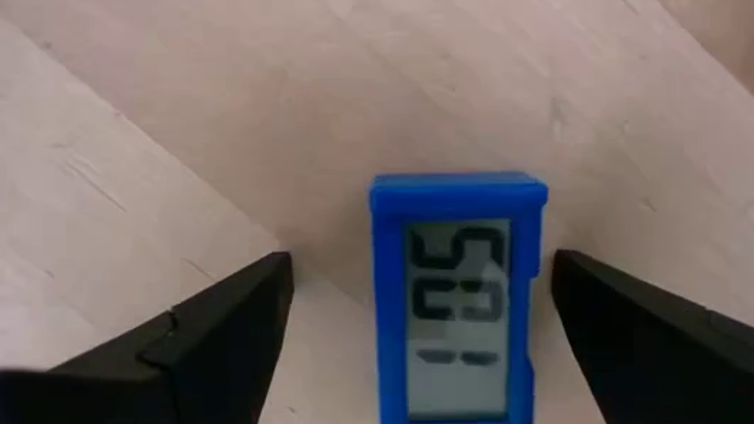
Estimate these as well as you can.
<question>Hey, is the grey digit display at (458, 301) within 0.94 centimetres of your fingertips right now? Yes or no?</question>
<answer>no</answer>
